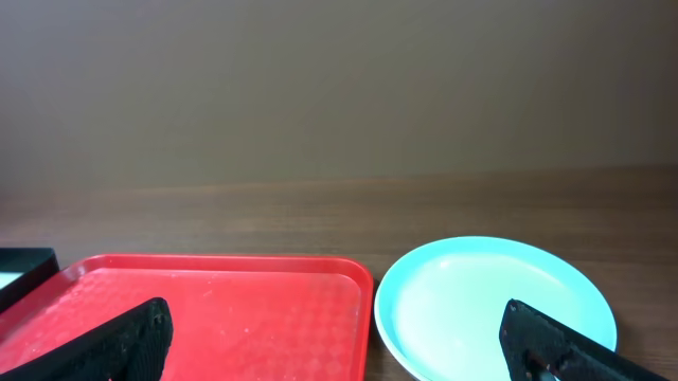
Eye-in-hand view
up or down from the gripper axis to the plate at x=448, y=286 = Down
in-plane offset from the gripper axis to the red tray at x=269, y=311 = Left 6.9 cm, down 18.9 cm
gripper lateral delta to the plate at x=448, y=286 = Right 11.3 cm
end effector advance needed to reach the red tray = 19.5 cm
